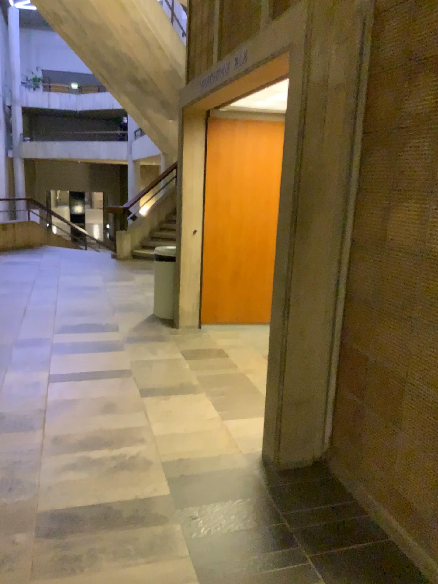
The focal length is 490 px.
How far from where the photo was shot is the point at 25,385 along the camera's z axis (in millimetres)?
3307

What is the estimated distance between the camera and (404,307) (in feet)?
6.66

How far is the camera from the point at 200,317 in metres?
4.82

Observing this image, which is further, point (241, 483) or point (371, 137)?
point (241, 483)

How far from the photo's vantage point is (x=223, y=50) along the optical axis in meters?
3.91

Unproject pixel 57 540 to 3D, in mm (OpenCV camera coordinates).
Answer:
(-642, 1017, 1940)

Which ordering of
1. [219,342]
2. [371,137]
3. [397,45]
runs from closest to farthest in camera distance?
[397,45], [371,137], [219,342]

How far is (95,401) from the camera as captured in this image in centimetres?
313

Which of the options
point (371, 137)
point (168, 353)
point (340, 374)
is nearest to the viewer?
point (371, 137)

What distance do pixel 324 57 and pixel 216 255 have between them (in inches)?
108

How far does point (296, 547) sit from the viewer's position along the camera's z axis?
1.98 metres

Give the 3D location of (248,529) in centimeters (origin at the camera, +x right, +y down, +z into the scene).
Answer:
(13, 103, 206)

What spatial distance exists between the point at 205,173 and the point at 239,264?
94 cm

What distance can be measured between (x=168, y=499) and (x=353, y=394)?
1012mm

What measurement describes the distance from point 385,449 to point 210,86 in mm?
2602

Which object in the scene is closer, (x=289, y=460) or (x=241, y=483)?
(x=241, y=483)

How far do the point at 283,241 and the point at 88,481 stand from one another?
1.47 meters

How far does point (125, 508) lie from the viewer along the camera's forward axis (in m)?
2.14

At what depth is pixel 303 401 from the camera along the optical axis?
8.22 feet

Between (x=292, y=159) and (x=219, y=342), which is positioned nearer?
(x=292, y=159)

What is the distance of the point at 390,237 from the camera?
6.93 ft

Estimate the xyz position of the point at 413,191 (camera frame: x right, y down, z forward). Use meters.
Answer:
(0.78, -0.38, 1.96)

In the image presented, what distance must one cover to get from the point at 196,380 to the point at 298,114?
2.08 meters
